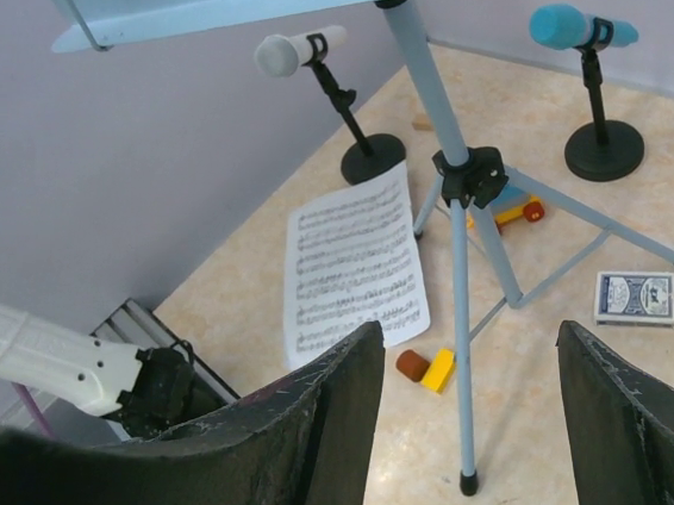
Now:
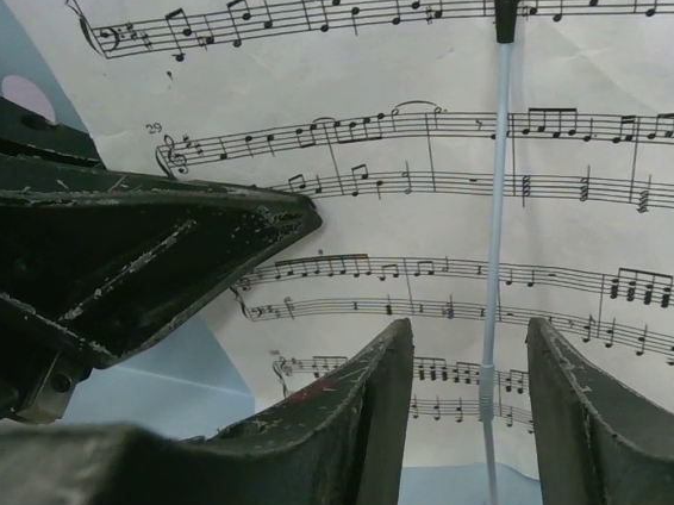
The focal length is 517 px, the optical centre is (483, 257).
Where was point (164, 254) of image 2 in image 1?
out of view
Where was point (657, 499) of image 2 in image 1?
on the gripper
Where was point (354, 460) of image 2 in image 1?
on the gripper
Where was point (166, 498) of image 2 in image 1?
on the gripper
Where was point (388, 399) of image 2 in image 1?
on the gripper
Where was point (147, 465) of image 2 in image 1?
on the gripper
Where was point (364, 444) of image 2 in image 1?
on the gripper
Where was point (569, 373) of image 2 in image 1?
on the gripper
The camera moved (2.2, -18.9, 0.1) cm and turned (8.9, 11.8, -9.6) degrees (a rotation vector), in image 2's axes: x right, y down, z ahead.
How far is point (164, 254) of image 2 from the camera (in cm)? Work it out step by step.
Same point in image 1: out of view, so can't triangulate
Depth by eye ≈ 15.7 cm
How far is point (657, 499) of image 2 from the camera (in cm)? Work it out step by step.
Same point in image 1: it moves with the camera, so can't triangulate
Depth by eye ≈ 4.8 cm
